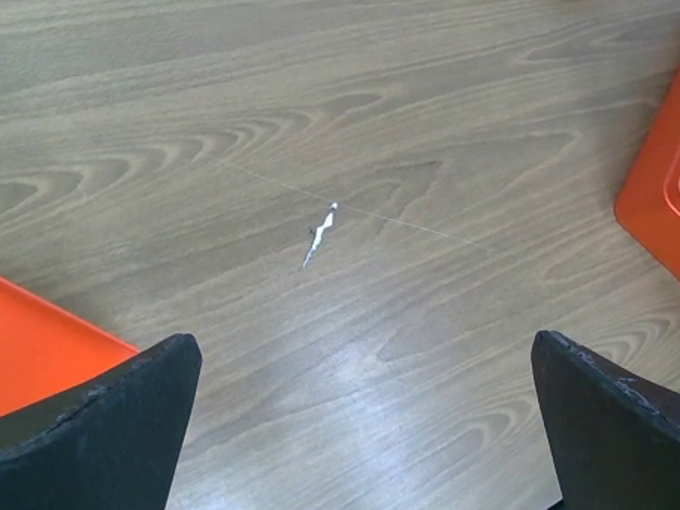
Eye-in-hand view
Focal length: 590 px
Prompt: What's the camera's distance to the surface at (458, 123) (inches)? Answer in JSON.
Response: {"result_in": 16.9}

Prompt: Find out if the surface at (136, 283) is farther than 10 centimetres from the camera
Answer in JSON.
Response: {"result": true}

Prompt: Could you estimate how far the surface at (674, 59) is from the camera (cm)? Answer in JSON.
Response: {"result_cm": 53.9}

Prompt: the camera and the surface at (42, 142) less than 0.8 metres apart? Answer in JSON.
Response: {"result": true}

